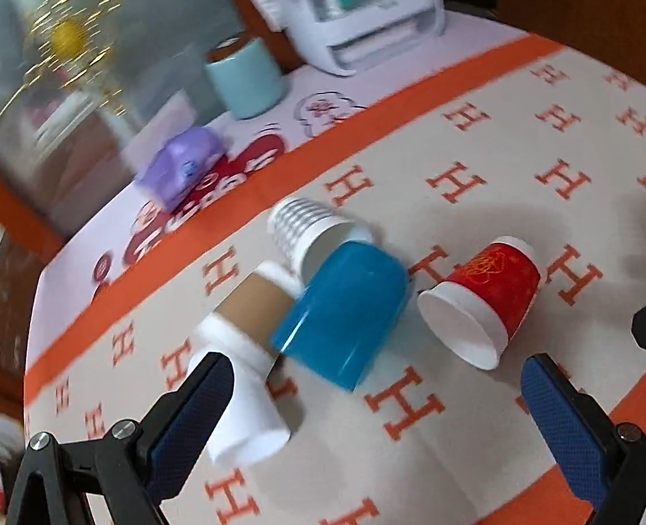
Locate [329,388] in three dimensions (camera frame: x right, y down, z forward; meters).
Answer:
(0.003, 0.100, 0.267)

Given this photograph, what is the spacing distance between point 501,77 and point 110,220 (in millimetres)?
704

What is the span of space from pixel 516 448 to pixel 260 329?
20.6 centimetres

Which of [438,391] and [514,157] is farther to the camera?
[514,157]

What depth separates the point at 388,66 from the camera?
50.4cm

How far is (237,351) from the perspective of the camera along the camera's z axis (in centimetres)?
24.9

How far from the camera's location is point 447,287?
20.8 centimetres

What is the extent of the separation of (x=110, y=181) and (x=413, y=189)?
63.7 centimetres

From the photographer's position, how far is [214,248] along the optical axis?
406mm

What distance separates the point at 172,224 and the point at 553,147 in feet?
1.645

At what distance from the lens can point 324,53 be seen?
47.9 cm

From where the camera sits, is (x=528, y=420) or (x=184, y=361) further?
(x=184, y=361)

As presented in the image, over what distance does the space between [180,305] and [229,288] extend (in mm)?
71

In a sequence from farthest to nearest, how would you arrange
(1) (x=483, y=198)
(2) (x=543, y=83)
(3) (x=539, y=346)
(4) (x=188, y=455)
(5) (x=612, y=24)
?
1. (5) (x=612, y=24)
2. (2) (x=543, y=83)
3. (1) (x=483, y=198)
4. (3) (x=539, y=346)
5. (4) (x=188, y=455)

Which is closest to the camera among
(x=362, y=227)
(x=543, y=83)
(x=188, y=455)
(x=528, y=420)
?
(x=188, y=455)

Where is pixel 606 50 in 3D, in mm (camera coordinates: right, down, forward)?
(1372, -1089, 1067)

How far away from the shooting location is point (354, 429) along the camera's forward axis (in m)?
0.241

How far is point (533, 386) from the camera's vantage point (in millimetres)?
90

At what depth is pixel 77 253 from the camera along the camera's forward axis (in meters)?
0.580

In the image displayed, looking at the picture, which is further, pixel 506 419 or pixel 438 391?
pixel 438 391

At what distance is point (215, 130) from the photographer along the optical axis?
59.2 centimetres

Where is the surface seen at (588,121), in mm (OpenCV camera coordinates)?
(310, -172, 302)

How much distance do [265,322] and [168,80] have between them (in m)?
0.567
